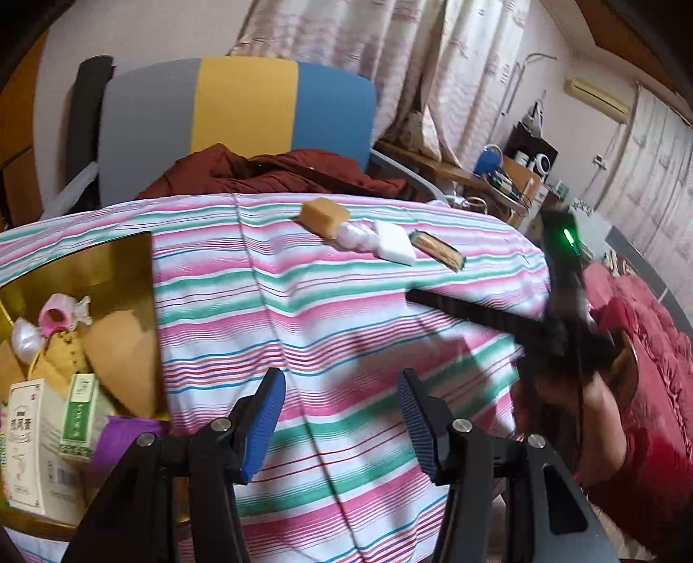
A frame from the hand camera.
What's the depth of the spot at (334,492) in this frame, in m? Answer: 0.148
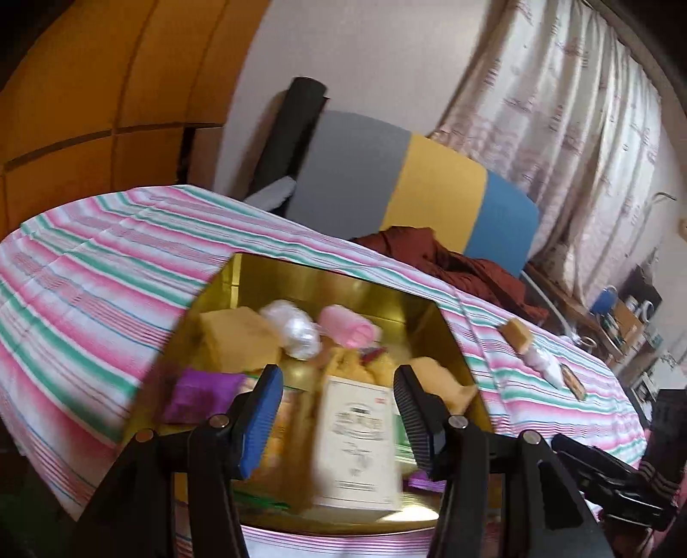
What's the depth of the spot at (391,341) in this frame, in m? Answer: 0.331
